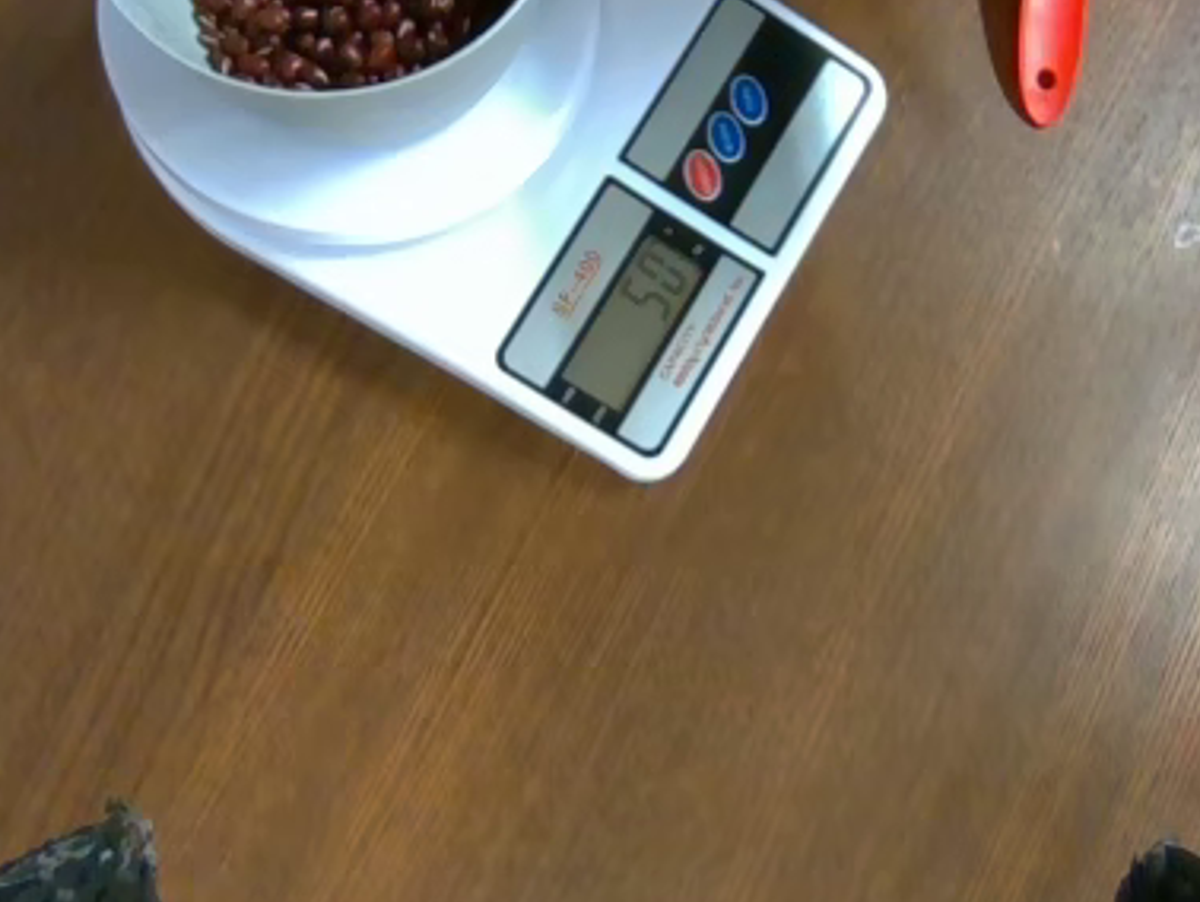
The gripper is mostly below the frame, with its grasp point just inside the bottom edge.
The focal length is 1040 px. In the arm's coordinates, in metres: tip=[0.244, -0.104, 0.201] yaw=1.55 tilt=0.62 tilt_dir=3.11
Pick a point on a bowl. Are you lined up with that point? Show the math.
Bowl: pixel (401, 109)
Where the gripper would land if lowered vertically: (638, 757)
Gap right in the picture: about -0.063 m
Gap up in the picture: about 0.163 m
Picture right, in the arm's axes = (cos(yaw), sin(yaw)) = (cos(1.55), sin(1.55)) = (0.021, 1.000)
Picture up, in the arm's axes = (-sin(yaw), cos(yaw)) = (-1.000, 0.021)
Move = gap right * picture right + gap up * picture up = -0.063 * (0.021, 1.000) + 0.163 * (-1.000, 0.021) = (-0.164, -0.060) m
Target = tip + move = (0.244, -0.104) + (-0.164, -0.060) = (0.080, -0.164) m
Length of the move = sqrt((-0.164)^2 + (-0.060)^2) = 0.175 m
Lined up (within 0.02 m)? 0.175 >= 0.02, so no
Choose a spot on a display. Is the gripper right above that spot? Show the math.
Display: pixel (639, 316)
Where the gripper would land if lowered vertically: (638, 757)
Gap right in the picture: about -0.003 m
Gap up in the picture: about 0.130 m
Picture right, in the arm's axes = (cos(yaw), sin(yaw)) = (cos(1.55), sin(1.55)) = (0.021, 1.000)
Picture up, in the arm's axes = (-sin(yaw), cos(yaw)) = (-1.000, 0.021)
Move = gap right * picture right + gap up * picture up = -0.003 * (0.021, 1.000) + 0.130 * (-1.000, 0.021) = (-0.130, 0.000) m
Target = tip + move = (0.244, -0.104) + (-0.130, 0.000) = (0.114, -0.104) m
Length of the move = sqrt((-0.130)^2 + 0.000^2) = 0.130 m
Lined up (within 0.02 m)? 0.130 >= 0.02, so no
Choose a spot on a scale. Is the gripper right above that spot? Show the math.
Scale: pixel (563, 242)
Where the gripper would land if lowered vertically: (638, 757)
Gap right in the picture: about -0.025 m
Gap up in the picture: about 0.150 m
Picture right, in the arm's axes = (cos(yaw), sin(yaw)) = (cos(1.55), sin(1.55)) = (0.021, 1.000)
Picture up, in the arm's axes = (-sin(yaw), cos(yaw)) = (-1.000, 0.021)
Move = gap right * picture right + gap up * picture up = -0.025 * (0.021, 1.000) + 0.150 * (-1.000, 0.021) = (-0.151, -0.022) m
Target = tip + move = (0.244, -0.104) + (-0.151, -0.022) = (0.093, -0.126) m
Length of the move = sqrt((-0.151)^2 + (-0.022)^2) = 0.153 m
Lined up (within 0.02 m)? 0.153 >= 0.02, so no
